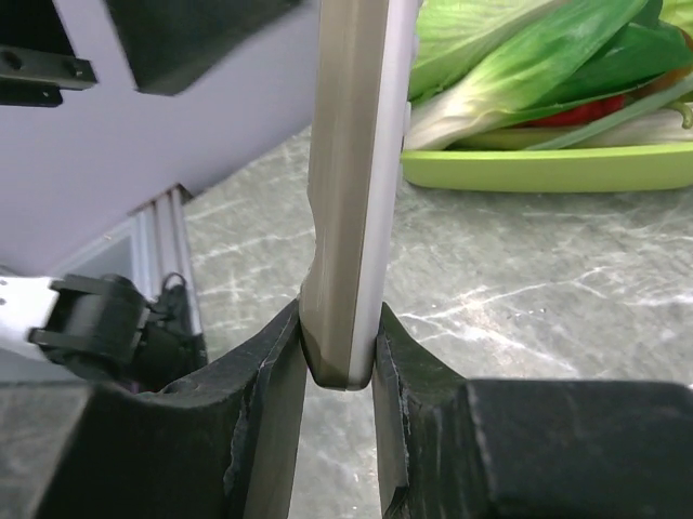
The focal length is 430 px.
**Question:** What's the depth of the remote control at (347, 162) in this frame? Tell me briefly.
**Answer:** Around 95 millimeters.

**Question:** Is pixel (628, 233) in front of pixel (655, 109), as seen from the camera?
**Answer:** No

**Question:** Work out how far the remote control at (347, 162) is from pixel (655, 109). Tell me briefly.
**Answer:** roughly 327 millimeters

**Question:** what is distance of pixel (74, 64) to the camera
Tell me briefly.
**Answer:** 151 millimeters, roughly.

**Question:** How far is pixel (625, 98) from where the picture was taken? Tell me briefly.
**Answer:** Approximately 320 millimeters.

